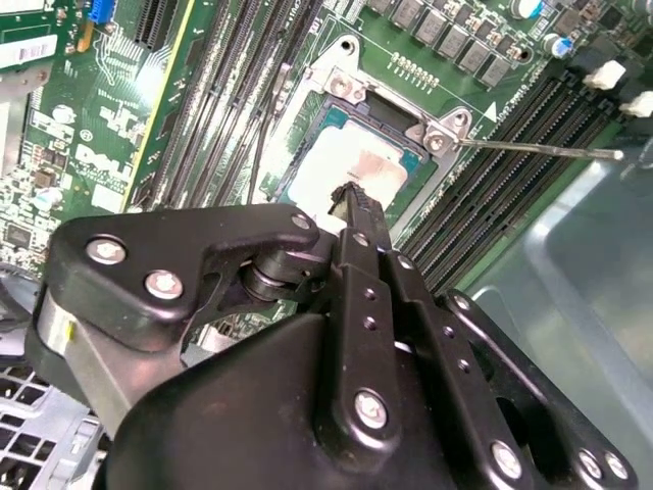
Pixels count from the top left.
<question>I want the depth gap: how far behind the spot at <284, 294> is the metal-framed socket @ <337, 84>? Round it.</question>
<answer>2 inches</answer>
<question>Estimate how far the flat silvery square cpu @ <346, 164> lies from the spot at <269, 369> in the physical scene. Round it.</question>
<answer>5 inches</answer>
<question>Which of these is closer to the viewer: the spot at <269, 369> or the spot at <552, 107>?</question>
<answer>the spot at <269, 369></answer>
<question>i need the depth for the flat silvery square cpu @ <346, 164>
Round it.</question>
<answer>7 inches</answer>
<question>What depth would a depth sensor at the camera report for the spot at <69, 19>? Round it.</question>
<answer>5 inches</answer>
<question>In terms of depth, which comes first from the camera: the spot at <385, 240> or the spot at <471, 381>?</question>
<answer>the spot at <471, 381></answer>
